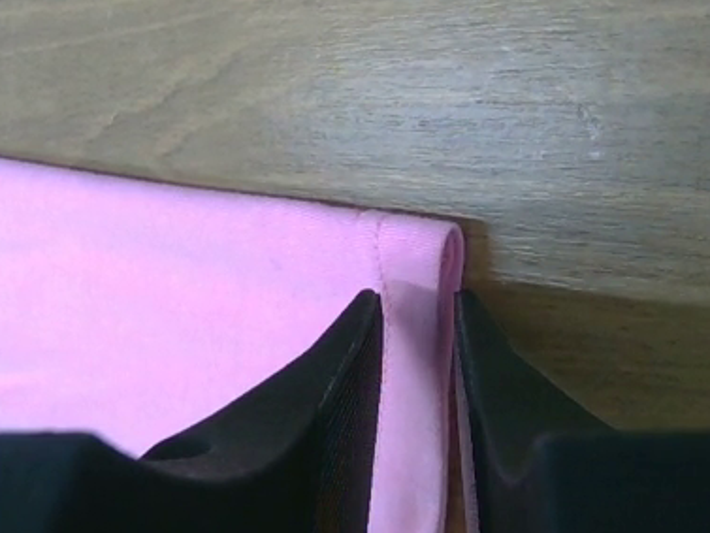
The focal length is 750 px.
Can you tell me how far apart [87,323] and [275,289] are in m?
0.077

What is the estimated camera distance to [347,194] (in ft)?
0.562

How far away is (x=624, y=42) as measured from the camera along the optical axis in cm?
12.9

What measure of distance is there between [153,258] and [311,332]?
56 mm

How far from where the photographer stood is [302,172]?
0.178 m

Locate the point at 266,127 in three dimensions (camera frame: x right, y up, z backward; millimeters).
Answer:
(-21, 34, -183)

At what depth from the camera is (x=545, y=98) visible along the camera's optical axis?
140mm

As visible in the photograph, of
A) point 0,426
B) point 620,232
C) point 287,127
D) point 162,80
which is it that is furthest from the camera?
point 0,426

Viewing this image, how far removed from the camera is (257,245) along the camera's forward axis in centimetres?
18.6

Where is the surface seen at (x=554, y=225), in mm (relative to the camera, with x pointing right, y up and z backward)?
(39, 8, -143)

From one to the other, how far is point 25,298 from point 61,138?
5.4cm

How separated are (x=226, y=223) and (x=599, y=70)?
0.328ft

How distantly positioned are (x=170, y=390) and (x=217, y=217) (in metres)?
0.054

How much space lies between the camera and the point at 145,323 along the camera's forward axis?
216mm

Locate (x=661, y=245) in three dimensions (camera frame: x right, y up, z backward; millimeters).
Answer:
(56, 4, -131)

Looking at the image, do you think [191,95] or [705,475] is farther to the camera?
[191,95]

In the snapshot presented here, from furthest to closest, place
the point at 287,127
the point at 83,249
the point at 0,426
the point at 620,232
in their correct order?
the point at 0,426 → the point at 83,249 → the point at 287,127 → the point at 620,232

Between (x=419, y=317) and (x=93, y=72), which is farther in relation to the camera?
(x=93, y=72)

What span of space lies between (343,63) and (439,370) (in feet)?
0.233

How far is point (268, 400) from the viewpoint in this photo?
95 mm

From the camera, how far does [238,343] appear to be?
19.6 cm

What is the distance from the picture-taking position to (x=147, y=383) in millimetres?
220

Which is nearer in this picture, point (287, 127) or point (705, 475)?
point (705, 475)
